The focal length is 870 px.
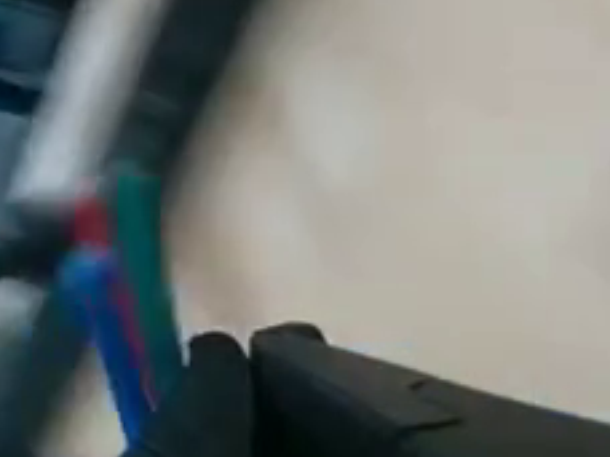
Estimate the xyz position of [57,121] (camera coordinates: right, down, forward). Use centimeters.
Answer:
(-16.0, -6.9, 54.4)

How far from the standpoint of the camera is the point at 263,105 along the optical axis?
340 mm

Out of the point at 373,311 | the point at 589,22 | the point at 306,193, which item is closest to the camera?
the point at 589,22

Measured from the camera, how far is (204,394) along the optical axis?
8.5 cm

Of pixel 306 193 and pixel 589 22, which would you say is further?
pixel 306 193

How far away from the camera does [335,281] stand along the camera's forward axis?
0.289 m

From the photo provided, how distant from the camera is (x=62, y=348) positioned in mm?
453

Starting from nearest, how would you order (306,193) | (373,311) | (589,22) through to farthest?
1. (589,22)
2. (373,311)
3. (306,193)

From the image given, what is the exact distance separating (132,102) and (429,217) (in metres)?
0.198

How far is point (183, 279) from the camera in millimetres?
375

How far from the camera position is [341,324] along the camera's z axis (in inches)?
11.16

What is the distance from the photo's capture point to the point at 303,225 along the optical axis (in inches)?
12.10

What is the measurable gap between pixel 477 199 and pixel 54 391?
0.306 m

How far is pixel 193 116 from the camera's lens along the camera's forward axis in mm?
374

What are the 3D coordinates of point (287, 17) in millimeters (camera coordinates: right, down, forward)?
(-8, -81, 334)

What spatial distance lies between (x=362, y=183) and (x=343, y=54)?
4.9 centimetres

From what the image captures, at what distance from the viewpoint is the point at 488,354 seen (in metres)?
0.233

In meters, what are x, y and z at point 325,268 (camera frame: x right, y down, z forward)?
(0.005, 0.013, 0.294)

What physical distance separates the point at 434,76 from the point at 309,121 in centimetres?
6.2

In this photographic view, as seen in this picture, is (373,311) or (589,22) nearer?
(589,22)

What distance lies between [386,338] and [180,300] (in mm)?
135

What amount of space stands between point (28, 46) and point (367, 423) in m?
2.477
